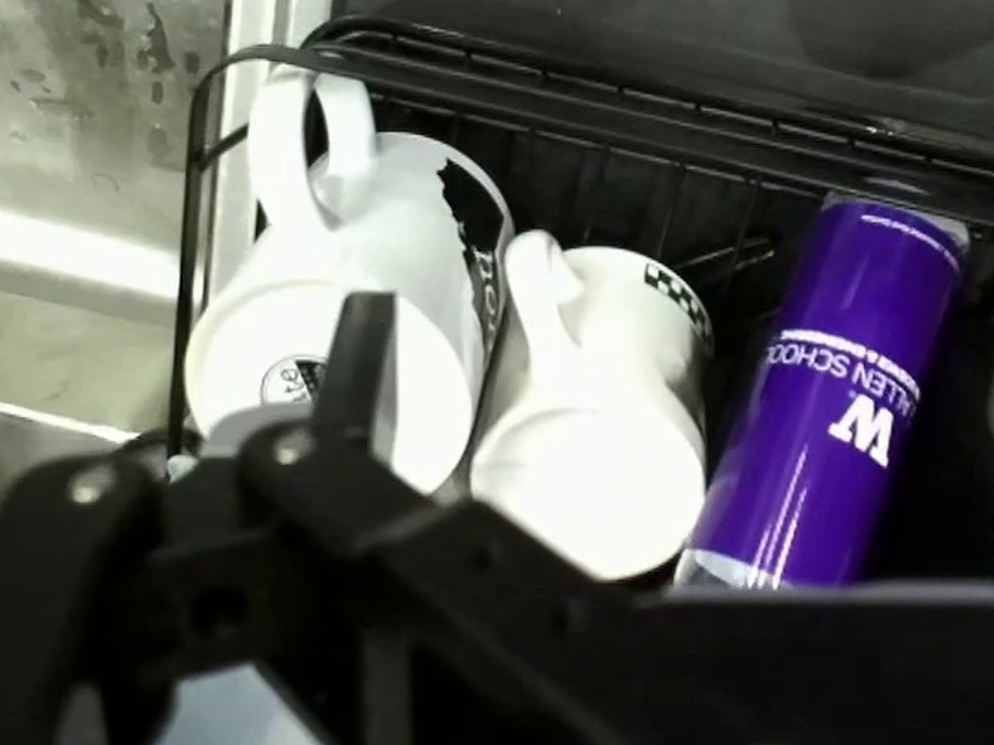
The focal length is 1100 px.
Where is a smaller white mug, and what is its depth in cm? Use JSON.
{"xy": [611, 455], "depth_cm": 32.2}
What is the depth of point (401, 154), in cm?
37.2
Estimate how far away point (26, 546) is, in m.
0.096
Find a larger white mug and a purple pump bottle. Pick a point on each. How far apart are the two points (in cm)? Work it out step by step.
Larger white mug: pixel (421, 250), depth ≈ 32.1 cm
Purple pump bottle: pixel (833, 380), depth ≈ 31.2 cm
Gap in the image plane ≈ 12.3 cm
Depth gap = 32.1 - 31.2 = 0.9 cm
Distance = √(gap in the image plane² + depth gap²) = √(12.3² + 0.9²) = 12.3 cm
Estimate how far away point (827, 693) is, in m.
0.082
